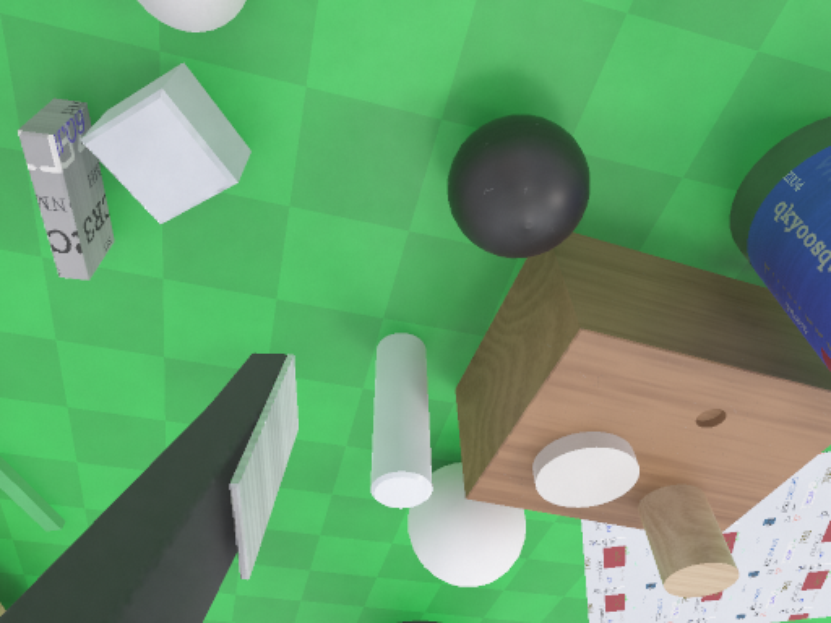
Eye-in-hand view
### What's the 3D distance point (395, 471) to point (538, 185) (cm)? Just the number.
10

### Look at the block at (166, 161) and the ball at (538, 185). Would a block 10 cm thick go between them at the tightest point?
Nope

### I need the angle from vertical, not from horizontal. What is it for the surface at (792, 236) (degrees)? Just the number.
0

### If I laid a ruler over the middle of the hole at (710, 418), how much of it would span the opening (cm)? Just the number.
1

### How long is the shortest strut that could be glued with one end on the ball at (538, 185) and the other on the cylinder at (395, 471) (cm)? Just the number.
6

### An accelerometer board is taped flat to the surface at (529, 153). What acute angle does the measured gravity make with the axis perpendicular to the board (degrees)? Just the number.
54

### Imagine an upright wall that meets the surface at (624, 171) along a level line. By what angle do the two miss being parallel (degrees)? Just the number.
90

